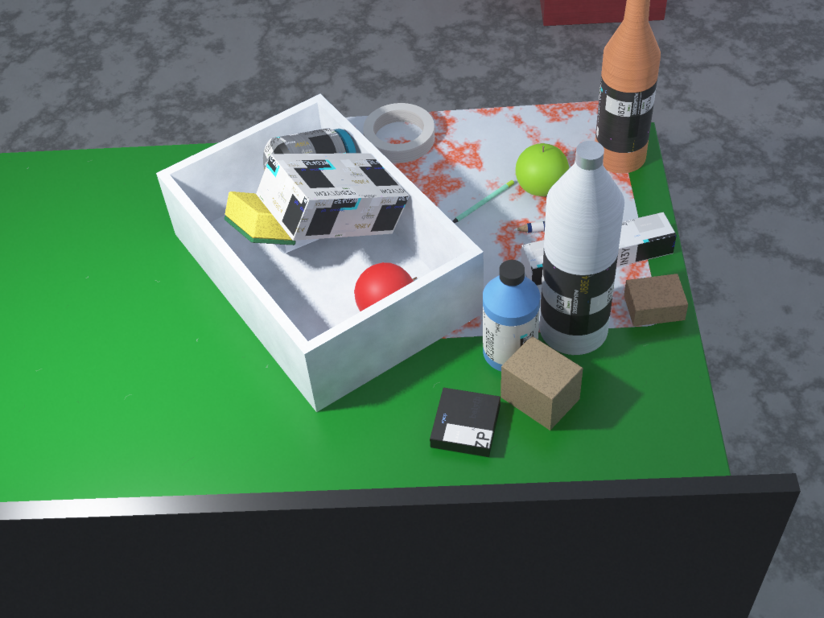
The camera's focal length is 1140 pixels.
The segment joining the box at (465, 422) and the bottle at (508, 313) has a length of 0.14 metres.
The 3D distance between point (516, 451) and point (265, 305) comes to 0.35 metres.
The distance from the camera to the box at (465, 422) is 1.36 metres.
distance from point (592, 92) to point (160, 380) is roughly 1.65 metres
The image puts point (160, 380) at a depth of 1.45 metres.
